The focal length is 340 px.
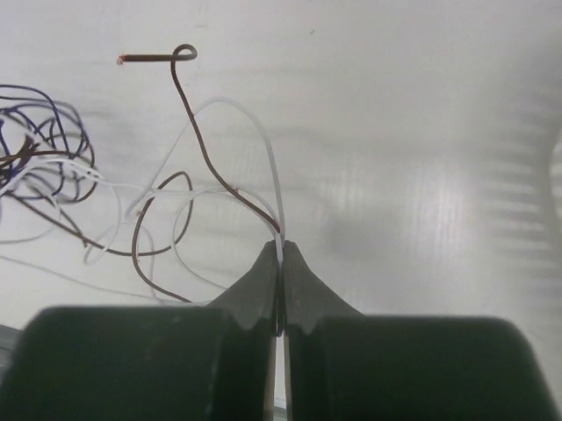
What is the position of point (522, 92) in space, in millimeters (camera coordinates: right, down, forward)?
(137, -70, 194)

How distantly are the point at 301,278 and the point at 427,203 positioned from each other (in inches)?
5.51

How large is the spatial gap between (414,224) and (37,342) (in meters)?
0.210

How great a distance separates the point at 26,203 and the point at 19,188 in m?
0.016

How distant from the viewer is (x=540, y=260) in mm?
194

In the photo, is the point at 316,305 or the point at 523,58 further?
the point at 523,58

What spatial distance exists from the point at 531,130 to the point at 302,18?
6.21 inches

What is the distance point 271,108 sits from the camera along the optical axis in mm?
238

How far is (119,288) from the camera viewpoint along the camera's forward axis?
0.927 feet

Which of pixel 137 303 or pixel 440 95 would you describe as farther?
pixel 137 303

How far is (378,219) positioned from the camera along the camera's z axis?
0.721 feet

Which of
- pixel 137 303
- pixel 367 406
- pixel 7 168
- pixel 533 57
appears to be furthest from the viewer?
pixel 7 168

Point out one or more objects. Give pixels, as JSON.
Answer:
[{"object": "brown strand", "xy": [204, 148]}, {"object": "white strand", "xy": [268, 148]}]

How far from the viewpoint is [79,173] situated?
29.0 centimetres

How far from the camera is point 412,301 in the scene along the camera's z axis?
216 millimetres

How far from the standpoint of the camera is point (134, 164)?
27.3cm

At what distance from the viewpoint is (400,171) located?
21.5cm

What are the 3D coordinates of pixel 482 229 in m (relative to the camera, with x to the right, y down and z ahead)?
(0.119, 0.009, 0.202)
